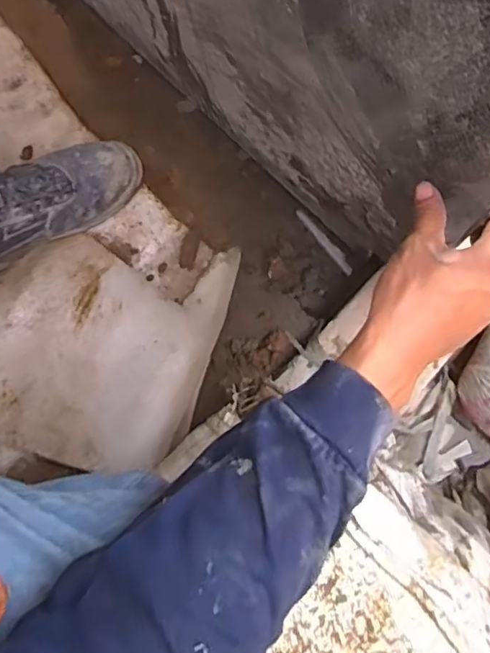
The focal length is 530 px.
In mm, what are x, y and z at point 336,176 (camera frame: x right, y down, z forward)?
(100, -163, 534)

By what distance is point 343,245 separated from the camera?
760 millimetres

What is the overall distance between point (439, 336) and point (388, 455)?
355 millimetres

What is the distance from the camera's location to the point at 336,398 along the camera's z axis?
31.5 centimetres

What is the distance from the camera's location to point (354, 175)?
0.490m

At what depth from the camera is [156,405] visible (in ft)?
2.086

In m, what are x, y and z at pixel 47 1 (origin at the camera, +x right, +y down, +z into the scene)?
(-0.316, -0.527, 0.802)

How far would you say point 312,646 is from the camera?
48.2 cm

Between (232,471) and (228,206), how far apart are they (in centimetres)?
51.7

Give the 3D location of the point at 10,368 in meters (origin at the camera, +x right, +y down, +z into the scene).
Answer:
(-0.252, 0.026, 0.689)

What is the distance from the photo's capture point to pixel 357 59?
309 millimetres

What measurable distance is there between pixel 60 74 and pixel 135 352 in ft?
1.507

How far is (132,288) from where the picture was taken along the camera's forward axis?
68.9 centimetres

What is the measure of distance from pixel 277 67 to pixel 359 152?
104mm

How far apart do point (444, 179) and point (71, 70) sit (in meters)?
0.670

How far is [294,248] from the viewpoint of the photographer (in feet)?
2.482

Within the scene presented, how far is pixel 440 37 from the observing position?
9.03 inches
